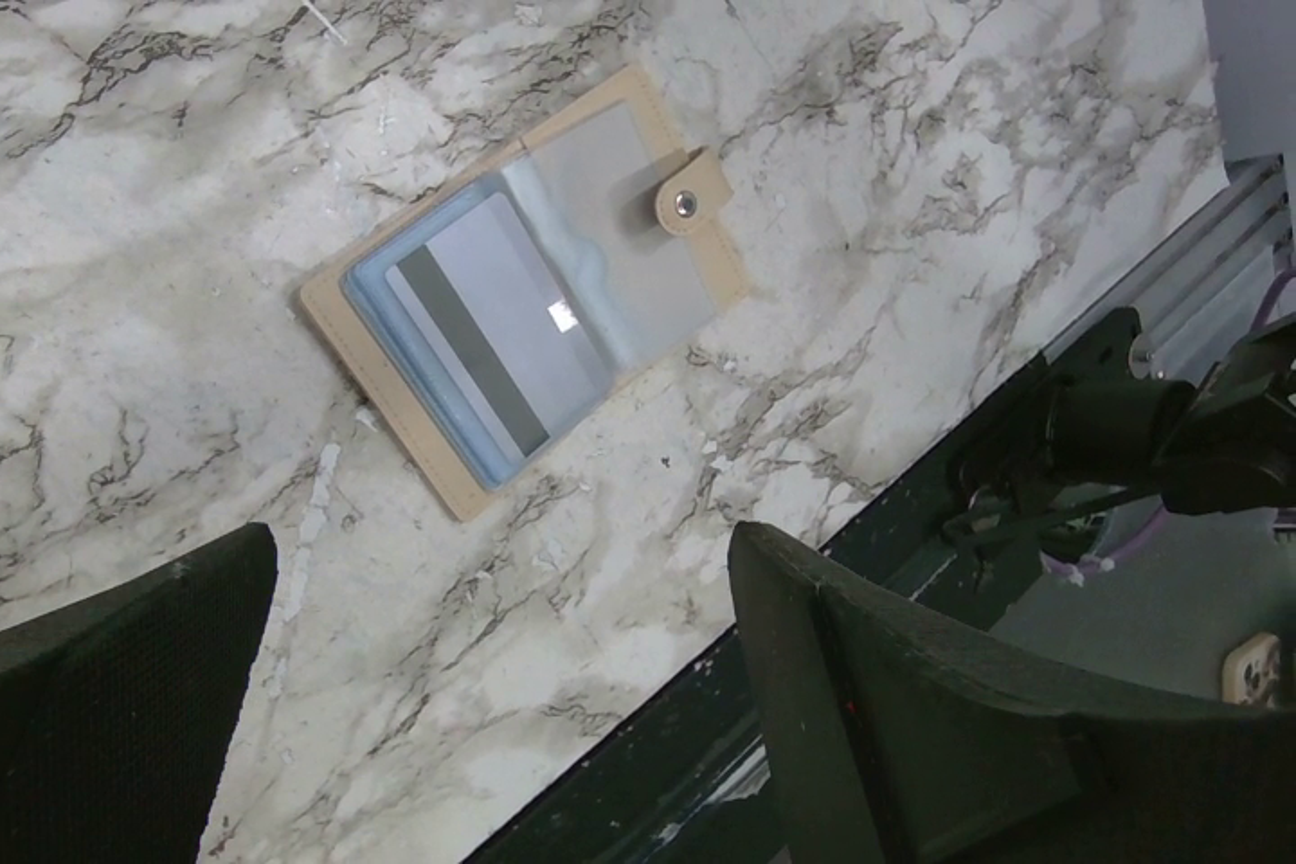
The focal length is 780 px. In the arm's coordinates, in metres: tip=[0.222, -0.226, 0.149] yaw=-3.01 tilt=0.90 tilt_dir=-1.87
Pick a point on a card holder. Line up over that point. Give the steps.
Card holder: at (535, 283)
Spot straight below the gripper: (326, 465)
Error right in the picture ≈ 0.074 m
Error up in the picture ≈ 0.065 m
Picture right, in the arm's axes = (cos(yaw), sin(yaw)) = (cos(-3.01), sin(-3.01)) = (-0.991, -0.131)
Picture up, in the arm's axes = (-sin(yaw), cos(yaw)) = (0.131, -0.991)
Move = error right × picture right + error up × picture up = 0.074 × (-0.991, -0.131) + 0.065 × (0.131, -0.991) = (-0.065, -0.074) m
New position = tip + move = (0.222, -0.226) + (-0.065, -0.074) = (0.157, -0.300) m
Length of the move = √((-0.065)² + (-0.074)²) = 0.098 m
Lined up to begin with (within 0.02 m)? 0.098 ≥ 0.02, so no
